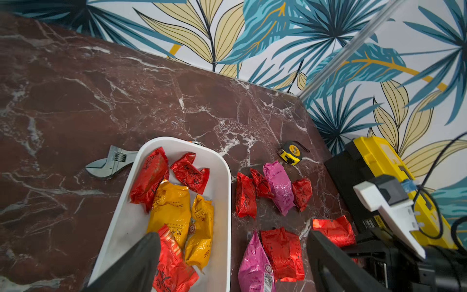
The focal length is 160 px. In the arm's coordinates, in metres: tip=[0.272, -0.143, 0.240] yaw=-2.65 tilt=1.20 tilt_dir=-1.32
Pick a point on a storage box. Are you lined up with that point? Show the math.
Storage box: pixel (229, 192)
Going straight down, the gripper lands at: (156, 264)
Gap right in the picture ≈ 0.085 m
Gap up in the picture ≈ 0.100 m
Picture right, in the arm's axes = (cos(yaw), sin(yaw)) = (cos(-2.65), sin(-2.65)) = (-0.882, -0.472)
Picture up, in the arm's axes = (-sin(yaw), cos(yaw)) = (0.472, -0.882)
Move = gap right × picture right + gap up × picture up = 0.085 × (-0.882, -0.472) + 0.100 × (0.472, -0.882) = (-0.028, -0.128) m
New position = tip + move = (0.272, -0.143) + (-0.028, -0.128) = (0.244, -0.271) m
Distance to move = √((-0.028)² + (-0.128)²) = 0.131 m
Lined up (within 0.02 m)? 0.131 ≥ 0.02, so no
